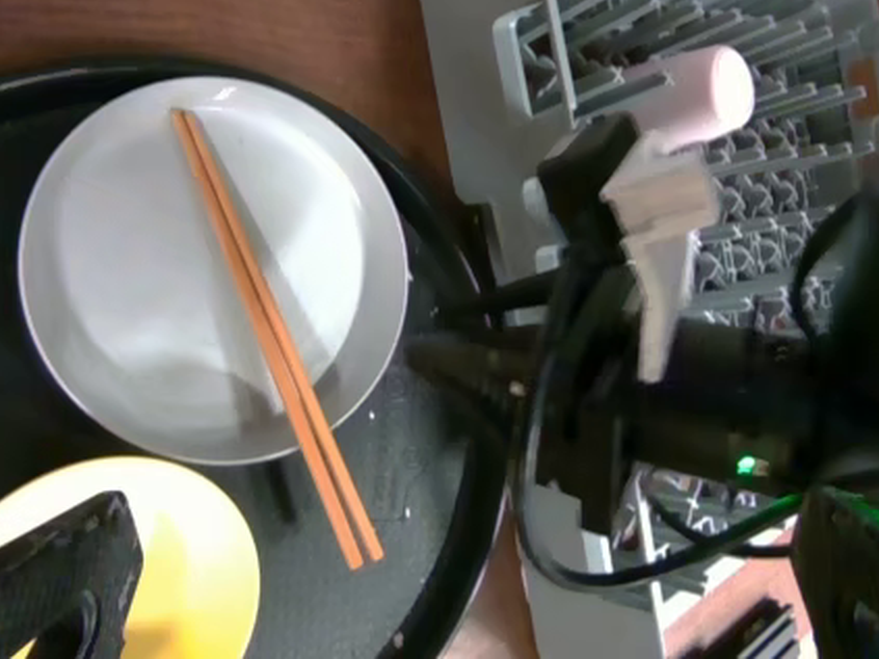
### Does the pale pink cup at (x=707, y=96) lie on the left-hand or right-hand side of the gripper? Use a full sentence.
Relative to the end effector, the pale pink cup at (x=707, y=96) falls on the right.

### find the forward offset of the pale pink cup at (x=707, y=96) from the fingertips along the approach axis
No need to be exact. Use a full sentence.
Moving straight along its axis, the tool tip reaches the level of the pale pink cup at (x=707, y=96) after 388 millimeters.

